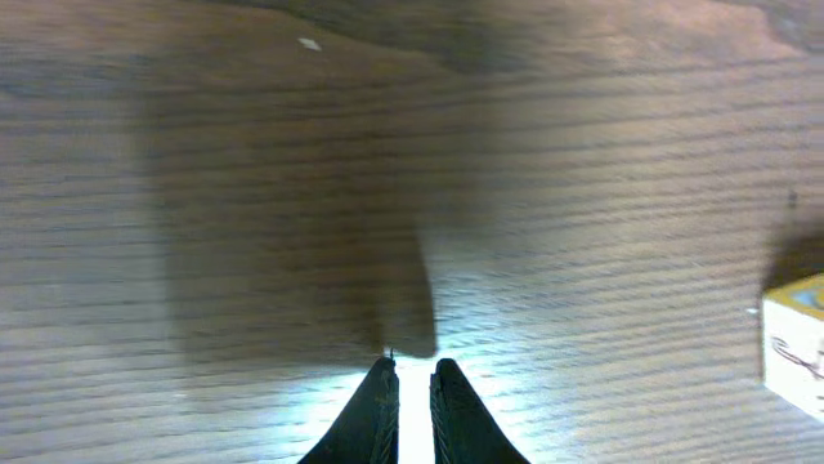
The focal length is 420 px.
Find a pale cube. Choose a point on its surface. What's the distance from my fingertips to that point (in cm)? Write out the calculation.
Where the fingertips would meet: pixel (410, 380), depth ≈ 9.5 cm
Pale cube: pixel (797, 347), depth ≈ 10.7 cm
Ahead = object depth − fingertip depth = 10.7 − 9.5 = 1.2 cm
Right of the fingertips ≈ 10.0 cm
Down from the fingertips ≈ -0.4 cm
Straight-line distance = √(ahead² + right² + down²) = √(1.2² + 10.0² + (-0.4)²) = 10.1 cm
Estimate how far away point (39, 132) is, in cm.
7.9
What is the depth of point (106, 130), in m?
0.081
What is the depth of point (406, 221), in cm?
9.5
